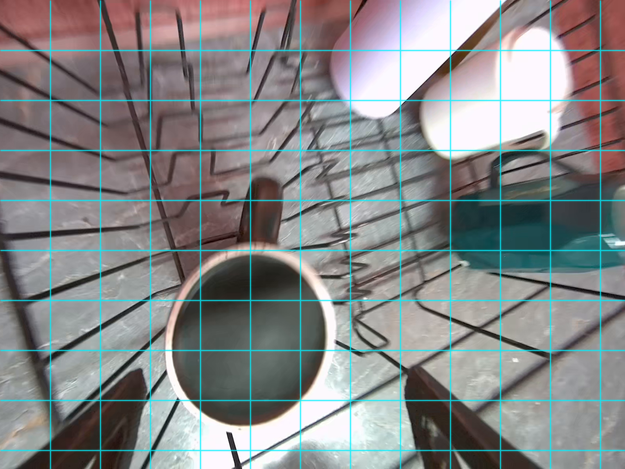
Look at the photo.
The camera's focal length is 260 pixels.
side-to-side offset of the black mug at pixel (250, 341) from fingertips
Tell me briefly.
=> It comes to 1.1 centimetres to the left.
